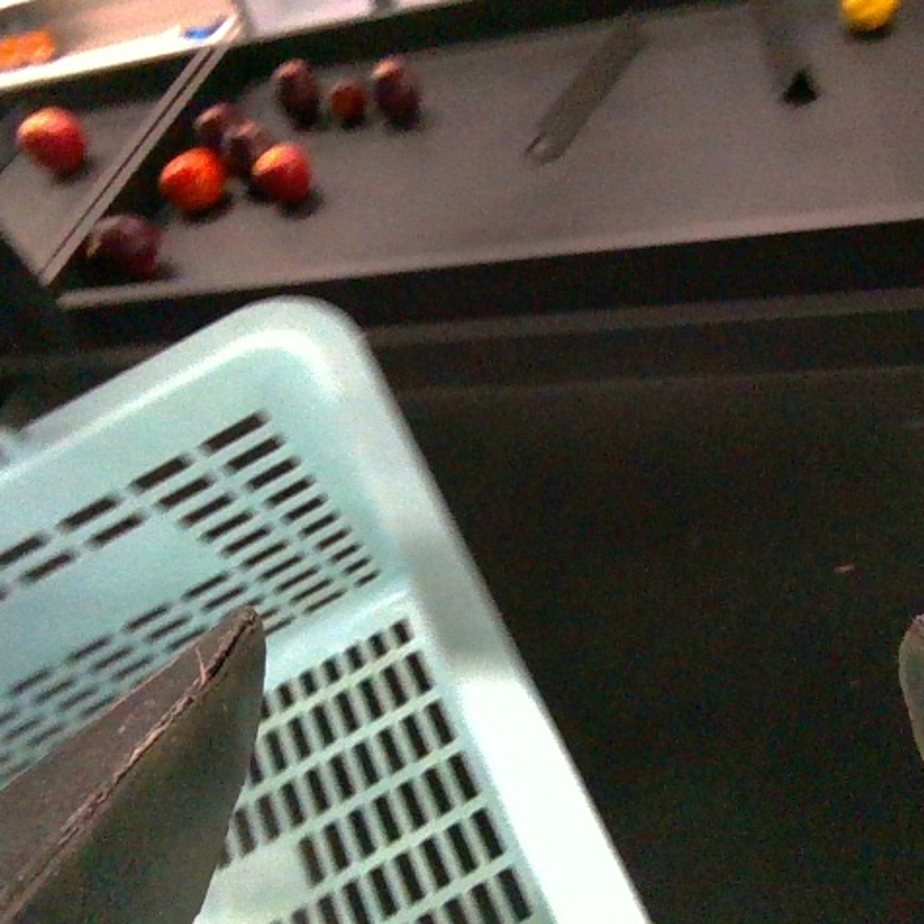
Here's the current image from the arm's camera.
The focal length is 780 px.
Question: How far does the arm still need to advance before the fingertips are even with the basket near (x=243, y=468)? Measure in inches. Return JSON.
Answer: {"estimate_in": 7.0}

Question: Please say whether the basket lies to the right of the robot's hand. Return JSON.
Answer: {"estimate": false}

